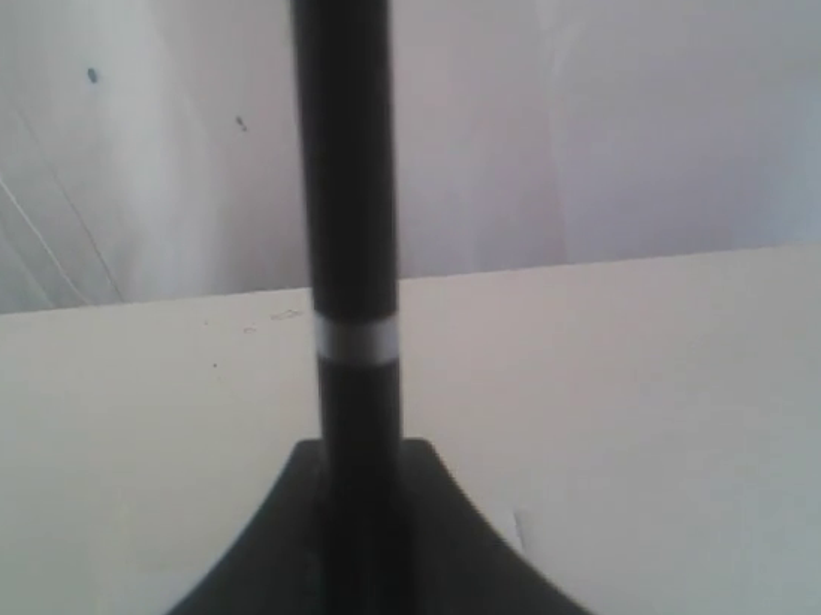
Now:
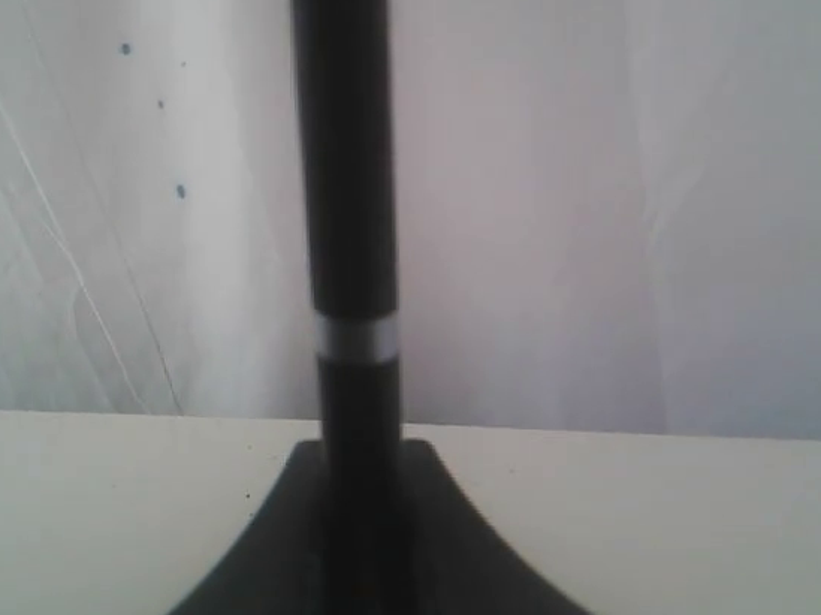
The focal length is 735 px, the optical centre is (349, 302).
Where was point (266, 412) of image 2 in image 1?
[212, 288]
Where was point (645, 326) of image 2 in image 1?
[548, 168]
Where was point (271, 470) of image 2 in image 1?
[231, 335]
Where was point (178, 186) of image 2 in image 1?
[89, 69]
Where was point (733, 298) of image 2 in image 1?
[621, 134]
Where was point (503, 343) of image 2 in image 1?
[424, 197]
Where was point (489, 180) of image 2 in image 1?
[403, 42]
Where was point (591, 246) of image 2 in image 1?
[498, 98]
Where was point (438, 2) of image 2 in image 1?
out of view
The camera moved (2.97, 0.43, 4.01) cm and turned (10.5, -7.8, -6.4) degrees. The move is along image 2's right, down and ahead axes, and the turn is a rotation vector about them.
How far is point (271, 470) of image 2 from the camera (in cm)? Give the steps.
Match in image 1: (231, 335)
Lens distortion: small
With the camera's turn undone = (231, 335) rotated by (-10.5, 7.8, 6.4) degrees = (320, 463)
Shift in x = 320 - 271 = 49 px
Pixels from centre = 320 - 349 = -29 px
Depth = (focal length * move right - pixels from centre * move ahead) / shift = (735 * 2.97 - (-29) * 4.01) / 49 = (2182.95 - (-116.29)) / 49 = 2299.24 / 49 = 46.9 cm
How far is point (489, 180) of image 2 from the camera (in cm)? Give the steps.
Match in image 1: (403, 42)
Lens distortion: small
With the camera's turn undone = (403, 42) rotated by (-10.5, 7.8, 6.4) degrees = (521, 195)
Shift in x = 521 - 489 = 32 px
Pixels from centre = 521 - 349 = 172 px
Depth = (focal length * move right - pixels from centre * move ahead) / shift = (735 * 2.97 - 172 * 4.01) / 32 = (2182.95 - 689.72) / 32 = 1493.23 / 32 = 46.7 cm
